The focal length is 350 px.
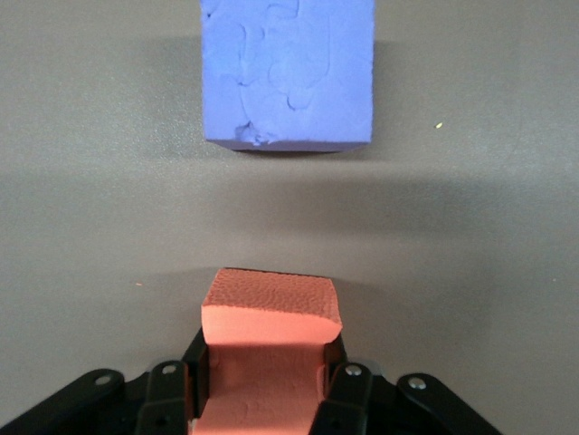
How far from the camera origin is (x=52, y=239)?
0.616ft

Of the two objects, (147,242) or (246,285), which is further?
(147,242)

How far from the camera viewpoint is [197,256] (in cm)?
19.1

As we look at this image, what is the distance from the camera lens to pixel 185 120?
18.1 centimetres

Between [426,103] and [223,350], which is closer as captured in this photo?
[223,350]

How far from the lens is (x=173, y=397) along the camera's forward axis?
9.7 centimetres

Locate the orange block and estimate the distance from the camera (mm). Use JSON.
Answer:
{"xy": [270, 313], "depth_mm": 136}

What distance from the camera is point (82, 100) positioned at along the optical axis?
0.586ft

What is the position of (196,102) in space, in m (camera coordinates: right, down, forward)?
(-0.049, -0.061, 0.180)

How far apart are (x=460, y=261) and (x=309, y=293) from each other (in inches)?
3.72

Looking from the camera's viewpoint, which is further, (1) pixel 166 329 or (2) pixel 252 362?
(1) pixel 166 329

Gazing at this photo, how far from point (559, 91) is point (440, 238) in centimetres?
9.8

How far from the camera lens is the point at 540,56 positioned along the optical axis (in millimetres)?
181

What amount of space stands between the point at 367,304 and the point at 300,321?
72 mm

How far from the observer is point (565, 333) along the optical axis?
7.94 inches

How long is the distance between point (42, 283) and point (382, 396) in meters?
0.18

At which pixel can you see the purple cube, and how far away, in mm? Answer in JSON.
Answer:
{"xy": [288, 72], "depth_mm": 125}

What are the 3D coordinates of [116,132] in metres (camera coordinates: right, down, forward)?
(-0.092, -0.046, 0.181)

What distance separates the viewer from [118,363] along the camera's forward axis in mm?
198
